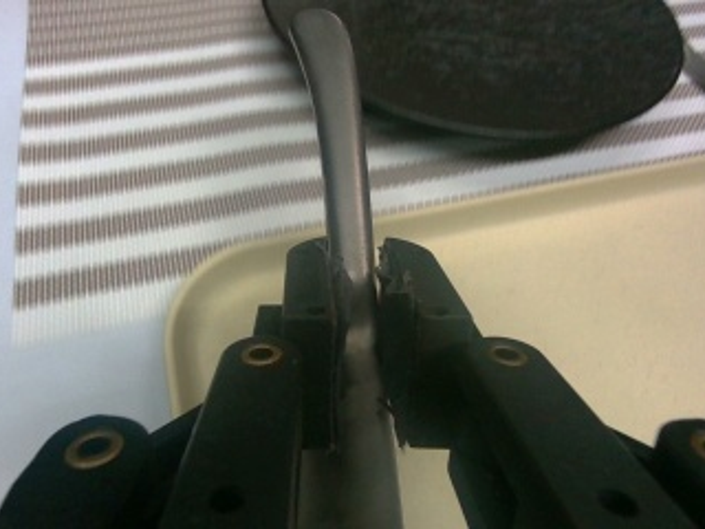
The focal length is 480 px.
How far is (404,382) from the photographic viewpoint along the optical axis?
0.08 meters

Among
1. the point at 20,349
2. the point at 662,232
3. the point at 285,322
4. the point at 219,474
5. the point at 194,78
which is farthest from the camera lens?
the point at 194,78

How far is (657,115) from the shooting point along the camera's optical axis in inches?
9.74

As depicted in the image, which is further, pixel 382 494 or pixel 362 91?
pixel 362 91

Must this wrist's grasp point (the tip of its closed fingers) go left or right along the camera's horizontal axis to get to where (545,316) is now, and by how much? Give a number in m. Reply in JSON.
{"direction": "right", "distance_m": 0.067}

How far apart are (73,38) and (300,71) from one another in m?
0.12

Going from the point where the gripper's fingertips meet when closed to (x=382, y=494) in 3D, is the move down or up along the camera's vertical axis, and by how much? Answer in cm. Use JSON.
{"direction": "down", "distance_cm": 3.4}

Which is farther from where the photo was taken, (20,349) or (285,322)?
(20,349)

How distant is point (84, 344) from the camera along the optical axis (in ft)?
0.49

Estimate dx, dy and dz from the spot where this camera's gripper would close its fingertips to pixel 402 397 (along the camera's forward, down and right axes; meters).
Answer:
(-0.033, 0.015, 0.009)

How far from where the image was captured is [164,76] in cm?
22.4

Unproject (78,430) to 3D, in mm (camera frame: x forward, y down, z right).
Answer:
(59, 22, -36)

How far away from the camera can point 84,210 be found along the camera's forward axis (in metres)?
0.18

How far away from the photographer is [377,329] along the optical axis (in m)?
0.10

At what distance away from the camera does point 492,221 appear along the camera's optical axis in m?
0.19

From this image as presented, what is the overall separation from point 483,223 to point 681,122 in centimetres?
13.7

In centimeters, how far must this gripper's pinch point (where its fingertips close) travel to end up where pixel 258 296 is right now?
5.7

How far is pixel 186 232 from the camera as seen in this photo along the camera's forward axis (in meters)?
0.18

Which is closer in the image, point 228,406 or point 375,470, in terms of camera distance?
point 228,406

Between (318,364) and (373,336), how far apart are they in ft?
0.07

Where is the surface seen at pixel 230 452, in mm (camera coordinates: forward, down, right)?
(53, 21, -14)

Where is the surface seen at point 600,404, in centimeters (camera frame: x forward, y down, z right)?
(15.7, 4.4, 7.8)

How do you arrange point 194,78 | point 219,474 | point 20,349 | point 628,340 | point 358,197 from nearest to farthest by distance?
point 219,474, point 358,197, point 20,349, point 628,340, point 194,78

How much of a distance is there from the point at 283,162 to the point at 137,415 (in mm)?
114

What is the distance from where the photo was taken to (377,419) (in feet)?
0.30

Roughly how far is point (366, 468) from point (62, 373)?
0.356ft
